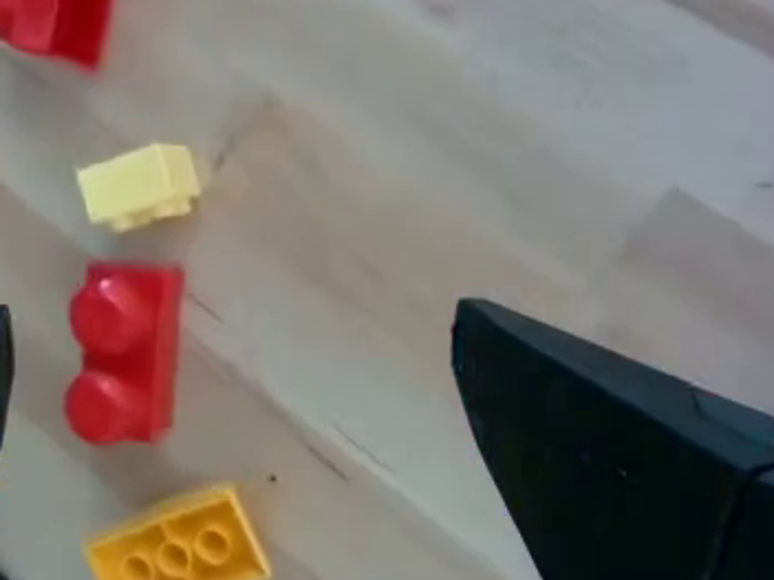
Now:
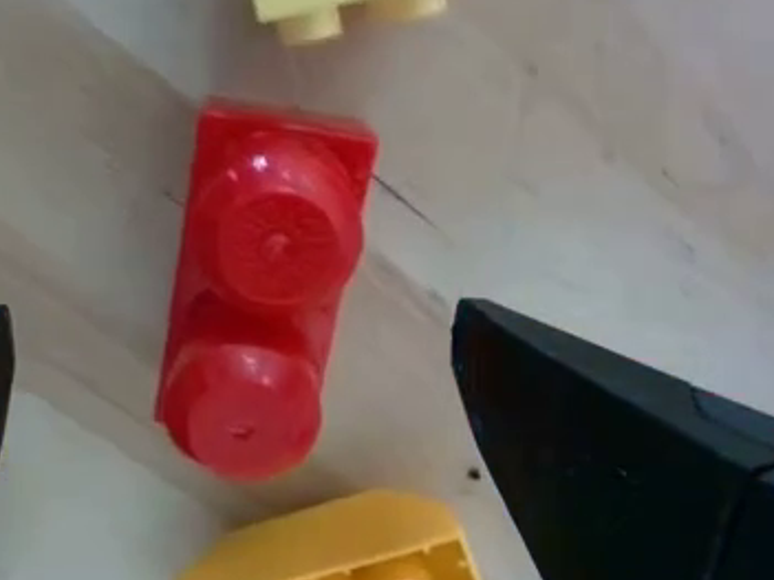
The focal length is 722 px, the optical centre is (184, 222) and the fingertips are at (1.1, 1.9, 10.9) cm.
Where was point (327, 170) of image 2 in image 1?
[129, 287]
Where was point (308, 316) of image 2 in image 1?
[129, 361]
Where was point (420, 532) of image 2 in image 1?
[215, 495]
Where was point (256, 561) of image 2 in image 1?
[137, 517]
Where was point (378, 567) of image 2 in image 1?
[194, 517]
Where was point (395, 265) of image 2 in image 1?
[207, 344]
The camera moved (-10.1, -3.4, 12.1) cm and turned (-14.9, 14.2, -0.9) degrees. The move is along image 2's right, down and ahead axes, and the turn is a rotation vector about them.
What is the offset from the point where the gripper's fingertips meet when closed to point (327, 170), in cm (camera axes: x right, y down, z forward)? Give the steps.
Same point in image 1: (129, 287)
Lens distortion: small
Corrected for the turn = (129, 287) rotated by (14.9, -14.2, 0.9) degrees = (-61, 93)
Disparity in x = -61 − 327 = -388 px
Pixels from centre = -61 − 184 = -245 px
Depth = (focal length × move right − pixels from centre × move ahead) ÷ disparity = (722 × (-10.1) − (-245) × 12.1) ÷ (-388) = (-7292.2 − (-2964.5)) ÷ (-388) = -4327.7 ÷ (-388) = 11.2 cm
Right of the camera = (x − centre x) × depth ÷ focal length = (327 − 184) × 11.2 ÷ 722 = 2.2 cm
Down from the camera = (y − centre y) × depth ÷ focal length = (170 − 222) × 11.2 ÷ 722 = -0.8 cm
Offset = (right, down, depth) − fingertips = (2.2, -0.8, 11.2) − (1.1, 1.9, 10.9) = (1.1, -2.7, 0.3) cm
Between the fingers? no
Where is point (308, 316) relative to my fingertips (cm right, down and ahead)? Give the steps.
Same point in image 1: (129, 361)
Lens distortion: small
Corrected for the turn = (129, 361) rotated by (14.9, -14.2, 0.9) degrees = (-58, 170)
Disparity in x = -58 − 308 = -366 px
Pixels from centre = -58 − 184 = -242 px
Depth = (focal length × move right − pixels from centre × move ahead) ÷ disparity = (722 × (-10.1) − (-242) × 12.1) ÷ (-366) = (-7292.2 − (-2928.2)) ÷ (-366) = -4364 ÷ (-366) = 11.9 cm
Right of the camera = (x − centre x) × depth ÷ focal length = (308 − 184) × 11.9 ÷ 722 = 2.0 cm
Down from the camera = (y − centre y) × depth ÷ focal length = (316 − 222) × 11.9 ÷ 722 = 1.5 cm
Offset = (right, down, depth) − fingertips = (2.0, 1.5, 11.9) − (1.1, 1.9, 10.9) = (0.9, -0.4, 1.0) cm
Between the fingers? maybe
